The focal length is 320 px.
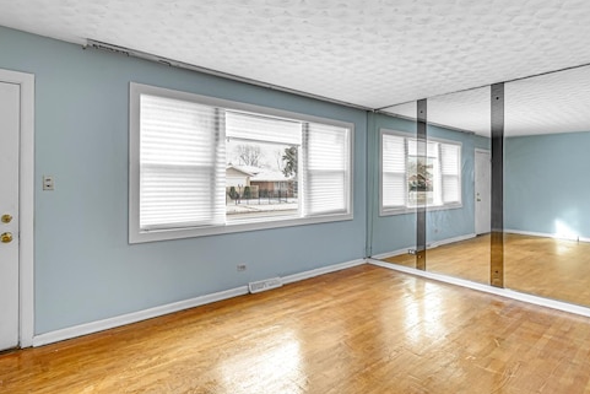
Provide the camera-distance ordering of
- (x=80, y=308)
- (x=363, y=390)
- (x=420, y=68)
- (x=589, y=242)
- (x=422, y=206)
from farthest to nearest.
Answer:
1. (x=422, y=206)
2. (x=589, y=242)
3. (x=420, y=68)
4. (x=80, y=308)
5. (x=363, y=390)

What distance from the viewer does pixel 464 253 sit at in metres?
5.14

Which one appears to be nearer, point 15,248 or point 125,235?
point 15,248

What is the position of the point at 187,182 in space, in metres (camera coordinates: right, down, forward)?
(-1.16, -0.16, 3.37)

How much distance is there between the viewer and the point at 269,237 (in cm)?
413

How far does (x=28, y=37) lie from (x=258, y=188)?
263 cm

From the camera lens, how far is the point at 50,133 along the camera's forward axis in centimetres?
258

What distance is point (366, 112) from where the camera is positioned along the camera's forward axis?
5.44 m

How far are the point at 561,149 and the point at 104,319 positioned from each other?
574 cm

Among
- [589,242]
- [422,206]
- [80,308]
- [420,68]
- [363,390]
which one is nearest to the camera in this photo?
[363,390]

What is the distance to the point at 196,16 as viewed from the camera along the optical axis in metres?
2.28

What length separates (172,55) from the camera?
297 cm

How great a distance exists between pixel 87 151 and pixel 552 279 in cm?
545

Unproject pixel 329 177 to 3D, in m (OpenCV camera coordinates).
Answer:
(0.49, -0.30, 4.90)

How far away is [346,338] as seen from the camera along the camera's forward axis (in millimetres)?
2879

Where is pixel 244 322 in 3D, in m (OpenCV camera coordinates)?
(-0.50, 1.20, 3.12)

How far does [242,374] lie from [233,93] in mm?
2853

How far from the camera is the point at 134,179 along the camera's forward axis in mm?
2998

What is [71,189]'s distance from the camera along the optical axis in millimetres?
2683

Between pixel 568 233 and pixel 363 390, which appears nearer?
pixel 363 390

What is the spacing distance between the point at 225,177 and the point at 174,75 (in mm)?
1202

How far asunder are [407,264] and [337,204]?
1441 millimetres

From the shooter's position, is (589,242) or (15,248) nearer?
(15,248)
